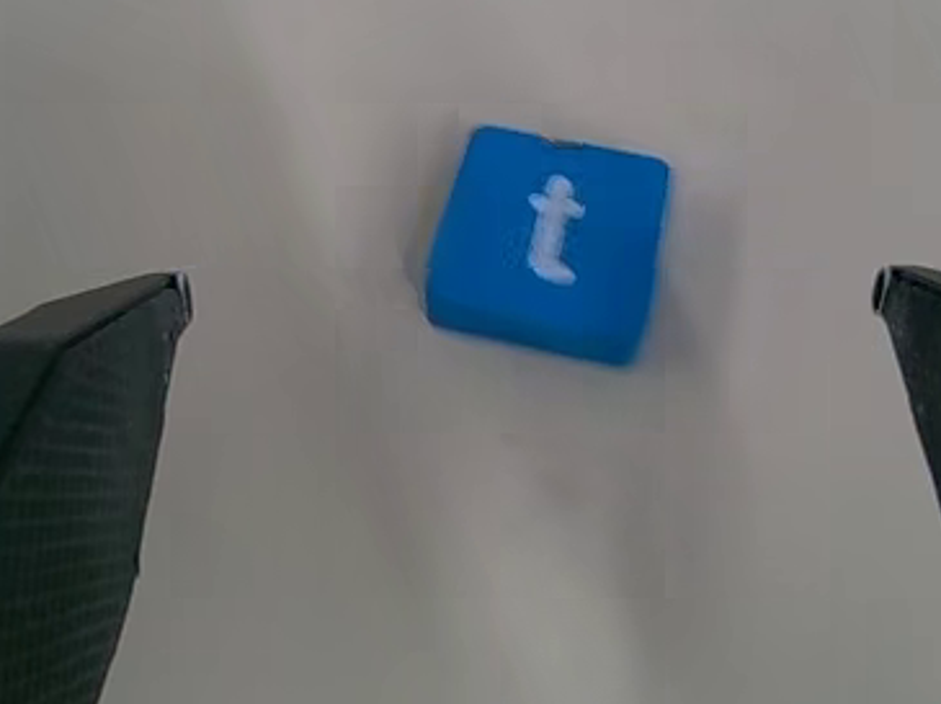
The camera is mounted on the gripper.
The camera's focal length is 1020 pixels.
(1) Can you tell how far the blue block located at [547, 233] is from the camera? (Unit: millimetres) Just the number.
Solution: 151
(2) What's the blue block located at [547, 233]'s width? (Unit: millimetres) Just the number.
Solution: 32
